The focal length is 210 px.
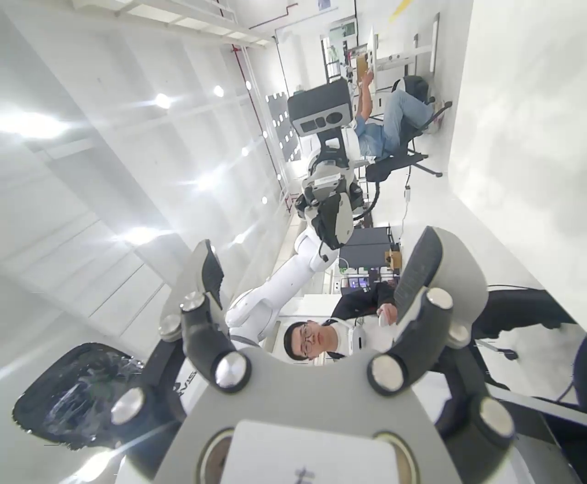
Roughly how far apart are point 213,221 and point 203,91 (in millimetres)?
2864

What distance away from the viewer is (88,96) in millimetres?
2880

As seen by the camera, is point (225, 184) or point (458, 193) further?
point (225, 184)

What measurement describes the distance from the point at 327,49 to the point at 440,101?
416.1cm

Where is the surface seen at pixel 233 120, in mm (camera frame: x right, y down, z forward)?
(-1943, -2648, 5098)

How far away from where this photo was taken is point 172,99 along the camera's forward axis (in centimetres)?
388.5

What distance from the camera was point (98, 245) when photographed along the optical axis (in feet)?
9.95

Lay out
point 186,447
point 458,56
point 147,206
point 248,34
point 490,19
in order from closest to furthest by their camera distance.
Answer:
point 186,447 → point 490,19 → point 458,56 → point 147,206 → point 248,34

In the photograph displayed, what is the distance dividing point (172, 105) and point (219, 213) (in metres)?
2.19

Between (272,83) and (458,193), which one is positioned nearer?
(458,193)

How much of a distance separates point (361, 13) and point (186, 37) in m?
3.72

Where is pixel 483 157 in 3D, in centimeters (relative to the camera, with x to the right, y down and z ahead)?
(26.2, -10.5, 31.2)

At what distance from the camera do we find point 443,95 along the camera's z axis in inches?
77.16

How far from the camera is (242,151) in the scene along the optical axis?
207.11 inches

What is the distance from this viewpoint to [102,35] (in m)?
3.10

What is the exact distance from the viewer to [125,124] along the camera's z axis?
10.578 feet

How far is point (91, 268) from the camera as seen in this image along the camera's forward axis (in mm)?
2958

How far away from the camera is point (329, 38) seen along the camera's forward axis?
4.74 m

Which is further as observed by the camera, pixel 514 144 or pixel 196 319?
pixel 514 144

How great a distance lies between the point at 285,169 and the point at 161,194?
3861 millimetres

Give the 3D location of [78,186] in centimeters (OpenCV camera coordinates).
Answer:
(-320.0, -55.3, 281.2)

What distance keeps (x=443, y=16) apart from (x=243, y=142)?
457.2 cm

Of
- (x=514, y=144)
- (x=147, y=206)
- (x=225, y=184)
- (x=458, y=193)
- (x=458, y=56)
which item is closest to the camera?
(x=514, y=144)
